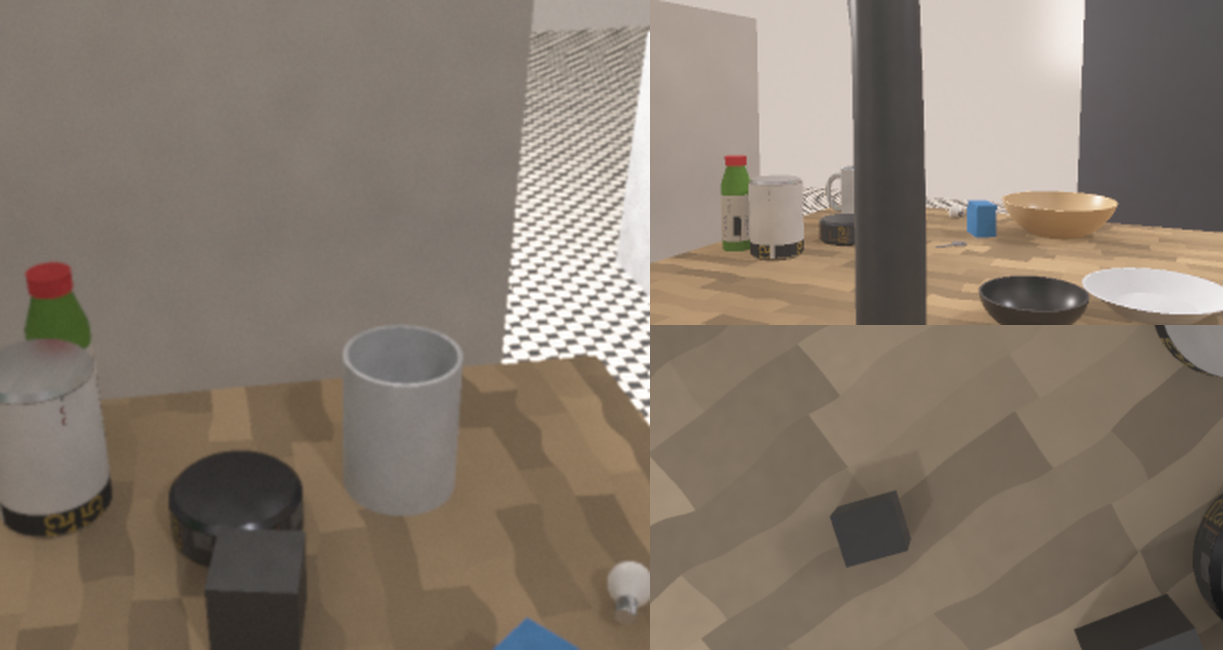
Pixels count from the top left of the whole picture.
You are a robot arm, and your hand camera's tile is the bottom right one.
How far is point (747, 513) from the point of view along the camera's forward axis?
386mm

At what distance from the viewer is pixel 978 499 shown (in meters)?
0.381

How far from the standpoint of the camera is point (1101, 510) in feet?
1.245

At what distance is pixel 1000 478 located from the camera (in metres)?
0.379

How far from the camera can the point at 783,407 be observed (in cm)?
37.7

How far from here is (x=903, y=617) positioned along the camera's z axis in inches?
15.46

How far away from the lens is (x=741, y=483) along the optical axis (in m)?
0.384

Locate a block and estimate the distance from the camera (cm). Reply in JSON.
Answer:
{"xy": [871, 529], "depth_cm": 36.1}

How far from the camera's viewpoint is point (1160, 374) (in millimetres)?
367
